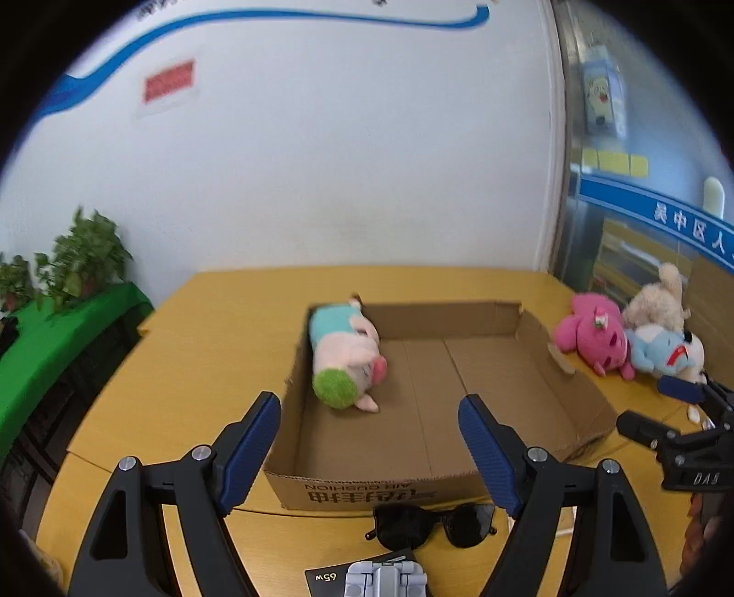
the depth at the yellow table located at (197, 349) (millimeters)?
Around 508 millimeters
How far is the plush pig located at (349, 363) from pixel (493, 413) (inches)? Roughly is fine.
Around 9 inches
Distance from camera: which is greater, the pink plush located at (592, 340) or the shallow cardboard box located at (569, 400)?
The pink plush
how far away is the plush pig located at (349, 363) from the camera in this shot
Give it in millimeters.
Around 350 millimeters
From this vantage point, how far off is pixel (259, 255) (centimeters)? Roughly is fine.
Around 90 centimeters
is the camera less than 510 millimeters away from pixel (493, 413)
Yep
